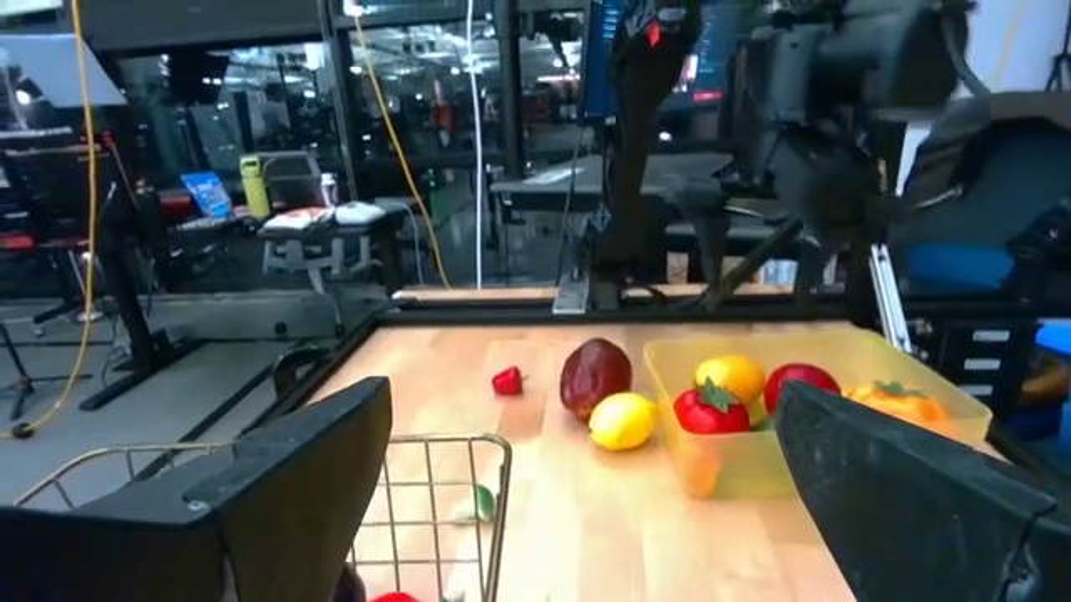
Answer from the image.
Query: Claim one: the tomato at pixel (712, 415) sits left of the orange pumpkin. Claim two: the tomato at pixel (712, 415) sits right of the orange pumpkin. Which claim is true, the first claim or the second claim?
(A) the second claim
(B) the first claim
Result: B
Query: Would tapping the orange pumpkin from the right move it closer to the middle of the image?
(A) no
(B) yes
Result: B
